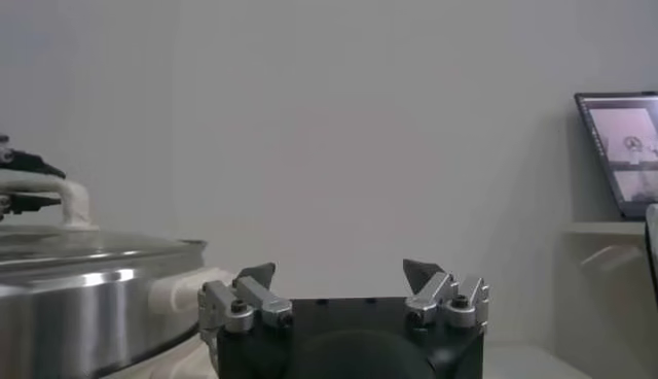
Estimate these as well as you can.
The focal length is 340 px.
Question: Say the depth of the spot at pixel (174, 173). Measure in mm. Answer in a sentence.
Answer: The photo places the spot at pixel (174, 173) at a depth of 639 millimetres.

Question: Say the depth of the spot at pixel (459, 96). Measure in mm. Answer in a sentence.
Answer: The photo places the spot at pixel (459, 96) at a depth of 663 millimetres.

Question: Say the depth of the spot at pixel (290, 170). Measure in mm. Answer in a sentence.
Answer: The photo places the spot at pixel (290, 170) at a depth of 646 millimetres.

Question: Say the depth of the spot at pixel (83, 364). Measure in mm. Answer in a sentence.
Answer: The photo places the spot at pixel (83, 364) at a depth of 201 millimetres.

